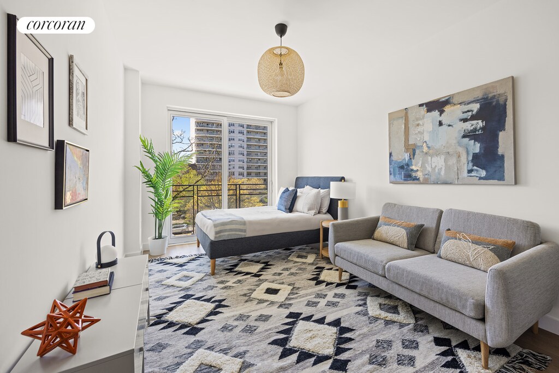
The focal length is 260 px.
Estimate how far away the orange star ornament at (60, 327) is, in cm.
95.2
